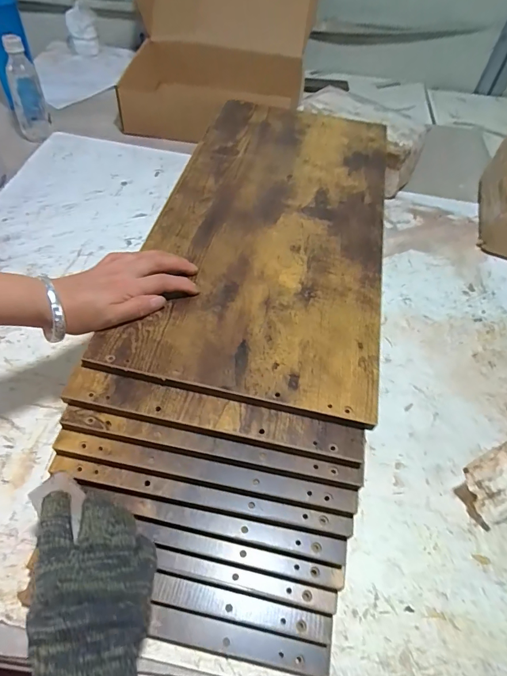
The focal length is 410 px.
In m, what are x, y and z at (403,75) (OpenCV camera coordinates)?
(0.386, -0.667, 1.173)

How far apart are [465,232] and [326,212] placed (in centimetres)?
36.5

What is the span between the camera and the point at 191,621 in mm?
326

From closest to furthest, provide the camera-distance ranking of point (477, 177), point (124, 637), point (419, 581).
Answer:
point (124, 637), point (419, 581), point (477, 177)

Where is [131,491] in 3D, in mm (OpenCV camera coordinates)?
(-110, 139, 344)

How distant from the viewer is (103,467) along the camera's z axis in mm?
352

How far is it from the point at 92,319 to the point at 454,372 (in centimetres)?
46.9

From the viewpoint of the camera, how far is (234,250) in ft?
1.605

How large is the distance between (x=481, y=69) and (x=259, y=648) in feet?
4.564

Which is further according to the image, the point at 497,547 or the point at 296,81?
the point at 296,81

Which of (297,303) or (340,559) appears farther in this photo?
(297,303)

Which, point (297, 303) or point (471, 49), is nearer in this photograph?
point (297, 303)

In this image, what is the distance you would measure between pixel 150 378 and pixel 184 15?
46.48 inches

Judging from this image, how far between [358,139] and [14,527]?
704 mm

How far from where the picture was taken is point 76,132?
90.1 centimetres

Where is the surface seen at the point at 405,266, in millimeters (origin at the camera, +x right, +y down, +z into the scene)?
(249, -112, 704)

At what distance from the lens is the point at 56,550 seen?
268 millimetres

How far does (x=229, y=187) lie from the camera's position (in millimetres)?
578

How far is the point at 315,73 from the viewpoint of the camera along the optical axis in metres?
1.135

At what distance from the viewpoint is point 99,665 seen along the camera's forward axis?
0.241 m

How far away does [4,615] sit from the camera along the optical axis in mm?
324

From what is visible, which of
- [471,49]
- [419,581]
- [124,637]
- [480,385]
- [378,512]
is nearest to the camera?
[124,637]

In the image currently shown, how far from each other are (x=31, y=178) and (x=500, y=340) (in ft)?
2.734
